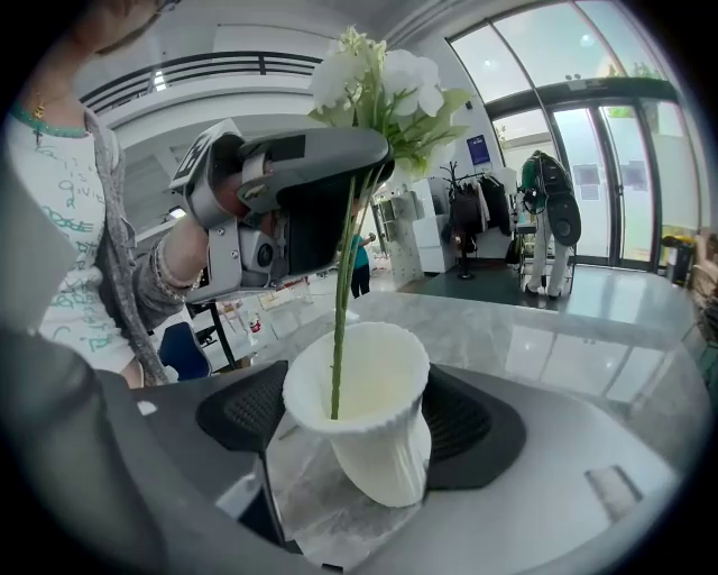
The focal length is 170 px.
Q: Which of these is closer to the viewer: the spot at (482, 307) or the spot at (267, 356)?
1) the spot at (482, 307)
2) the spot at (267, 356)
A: 1)
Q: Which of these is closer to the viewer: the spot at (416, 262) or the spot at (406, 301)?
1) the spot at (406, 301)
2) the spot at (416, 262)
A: 1)
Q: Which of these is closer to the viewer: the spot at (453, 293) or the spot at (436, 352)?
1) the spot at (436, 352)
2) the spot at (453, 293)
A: 1)
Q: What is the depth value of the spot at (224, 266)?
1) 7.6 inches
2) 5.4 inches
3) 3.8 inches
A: 3)
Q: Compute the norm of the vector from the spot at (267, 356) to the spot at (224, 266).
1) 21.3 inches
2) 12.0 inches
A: 1)
